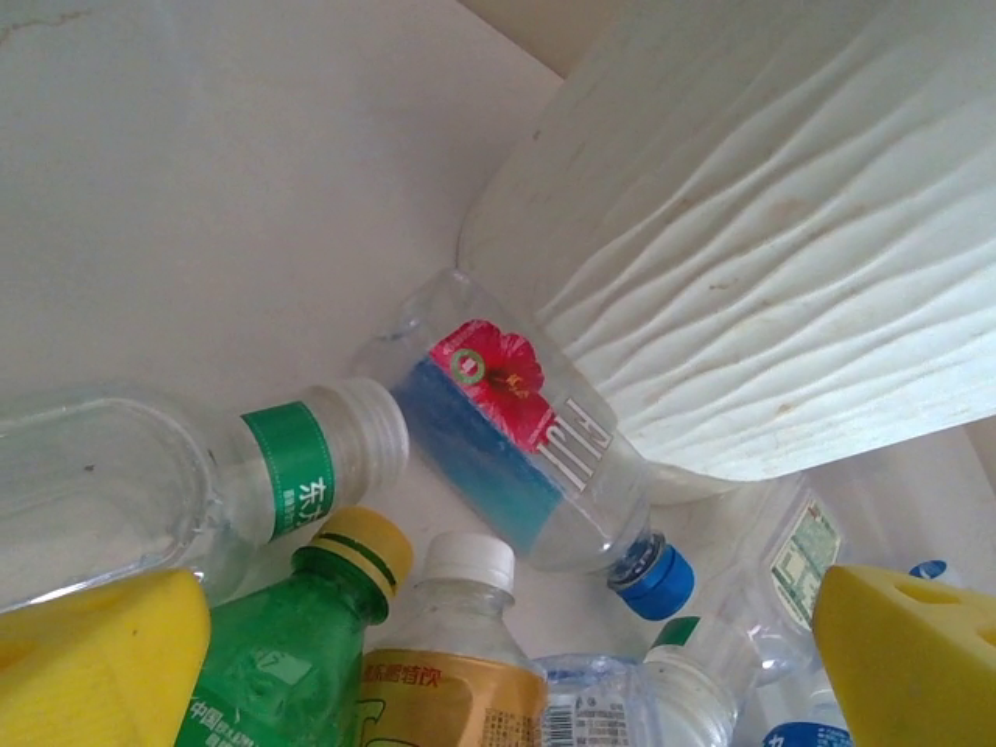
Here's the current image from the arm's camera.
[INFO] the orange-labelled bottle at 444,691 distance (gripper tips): 8.2 centimeters
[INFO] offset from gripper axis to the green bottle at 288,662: 5.0 centimeters left and 4.9 centimeters down
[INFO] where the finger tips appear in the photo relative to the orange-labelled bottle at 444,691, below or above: above
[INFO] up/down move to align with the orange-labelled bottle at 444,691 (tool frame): 7.1 centimeters down
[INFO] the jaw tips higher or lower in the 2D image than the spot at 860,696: higher
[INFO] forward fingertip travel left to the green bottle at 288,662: 2.8 centimeters
